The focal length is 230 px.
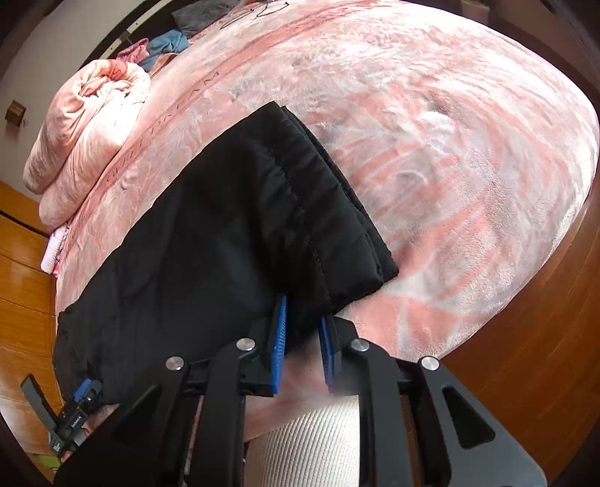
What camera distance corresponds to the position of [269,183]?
15.1 centimetres

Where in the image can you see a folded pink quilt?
(86, 134)

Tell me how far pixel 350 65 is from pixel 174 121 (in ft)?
1.093

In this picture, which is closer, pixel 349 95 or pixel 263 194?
pixel 263 194

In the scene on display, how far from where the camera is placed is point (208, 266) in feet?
0.494

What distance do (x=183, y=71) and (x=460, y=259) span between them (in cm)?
86.2

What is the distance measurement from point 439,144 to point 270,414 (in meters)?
0.229

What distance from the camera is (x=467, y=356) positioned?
95 mm

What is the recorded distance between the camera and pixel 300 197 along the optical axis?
0.466ft

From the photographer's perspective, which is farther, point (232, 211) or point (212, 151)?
point (212, 151)

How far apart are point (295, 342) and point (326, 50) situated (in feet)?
1.203

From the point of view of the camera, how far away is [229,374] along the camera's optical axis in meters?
0.059

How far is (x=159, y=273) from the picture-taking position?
17.0 cm

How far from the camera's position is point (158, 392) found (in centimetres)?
4.9

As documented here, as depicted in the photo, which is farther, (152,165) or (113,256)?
(152,165)

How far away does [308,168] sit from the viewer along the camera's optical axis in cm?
14.7

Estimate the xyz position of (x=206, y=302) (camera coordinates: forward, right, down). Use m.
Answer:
(0.145, -0.065, 0.039)

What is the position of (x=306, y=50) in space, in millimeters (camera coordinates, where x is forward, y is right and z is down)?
(262, 7, -306)
